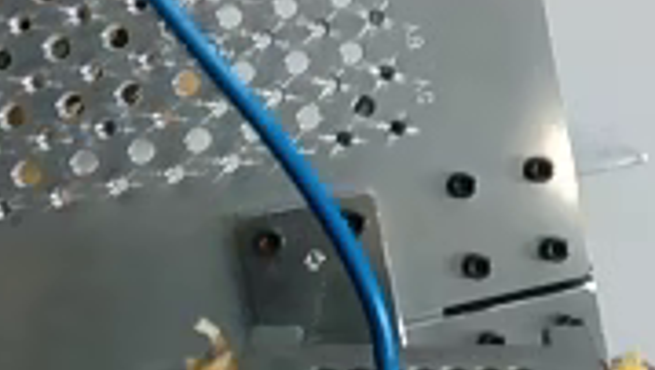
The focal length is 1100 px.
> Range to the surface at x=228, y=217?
15.6 inches
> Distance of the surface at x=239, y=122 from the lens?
15.6 inches
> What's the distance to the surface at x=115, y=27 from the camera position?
15.5 inches
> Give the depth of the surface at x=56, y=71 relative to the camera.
15.4 inches
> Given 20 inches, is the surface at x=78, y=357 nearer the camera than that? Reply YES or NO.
YES
